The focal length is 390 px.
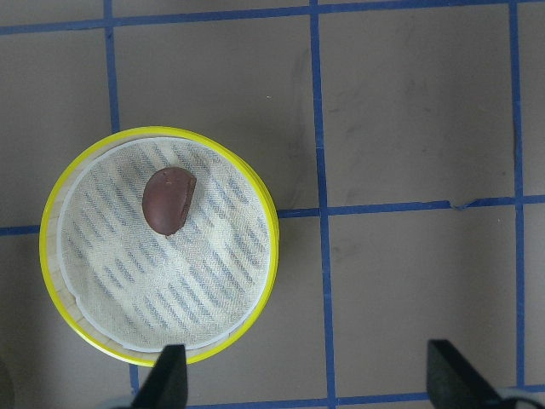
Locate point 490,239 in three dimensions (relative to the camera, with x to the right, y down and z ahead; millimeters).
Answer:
(258, 45, 476)

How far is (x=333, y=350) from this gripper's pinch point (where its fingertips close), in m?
0.353

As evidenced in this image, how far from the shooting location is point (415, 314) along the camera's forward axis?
48.2 centimetres

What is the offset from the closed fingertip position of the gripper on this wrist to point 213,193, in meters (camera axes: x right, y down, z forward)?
(-0.074, -0.068, 0.231)

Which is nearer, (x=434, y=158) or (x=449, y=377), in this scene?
(x=449, y=377)

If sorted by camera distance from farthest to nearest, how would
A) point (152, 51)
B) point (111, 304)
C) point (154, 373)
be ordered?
point (152, 51) → point (111, 304) → point (154, 373)

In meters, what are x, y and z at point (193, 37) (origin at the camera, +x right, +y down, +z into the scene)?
(-0.098, -0.193, 0.462)

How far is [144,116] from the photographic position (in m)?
0.468

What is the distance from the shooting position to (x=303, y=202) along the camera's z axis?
1.553 feet

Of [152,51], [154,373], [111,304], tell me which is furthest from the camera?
[152,51]

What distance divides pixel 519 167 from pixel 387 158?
0.519ft

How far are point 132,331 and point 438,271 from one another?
35.4 centimetres

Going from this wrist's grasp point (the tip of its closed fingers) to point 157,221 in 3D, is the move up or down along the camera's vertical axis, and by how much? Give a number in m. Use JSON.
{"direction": "up", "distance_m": 0.042}

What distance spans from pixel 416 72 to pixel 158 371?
1.462 ft

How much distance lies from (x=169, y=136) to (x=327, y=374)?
340 millimetres

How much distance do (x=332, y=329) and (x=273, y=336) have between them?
0.073 meters

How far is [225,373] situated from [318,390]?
0.118 metres

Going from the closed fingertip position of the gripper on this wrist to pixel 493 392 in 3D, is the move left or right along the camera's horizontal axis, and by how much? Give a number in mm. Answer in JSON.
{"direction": "right", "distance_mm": 51}

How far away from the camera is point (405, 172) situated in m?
0.471

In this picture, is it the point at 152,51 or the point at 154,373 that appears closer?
the point at 154,373

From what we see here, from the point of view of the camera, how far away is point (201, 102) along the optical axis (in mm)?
466

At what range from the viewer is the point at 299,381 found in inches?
19.20

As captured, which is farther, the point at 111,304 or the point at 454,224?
the point at 454,224

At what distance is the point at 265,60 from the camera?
463 millimetres

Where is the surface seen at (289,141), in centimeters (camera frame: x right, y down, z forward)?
(1.4, -7.3, 46.9)

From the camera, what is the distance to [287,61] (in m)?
0.463

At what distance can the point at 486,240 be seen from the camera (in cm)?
47.6
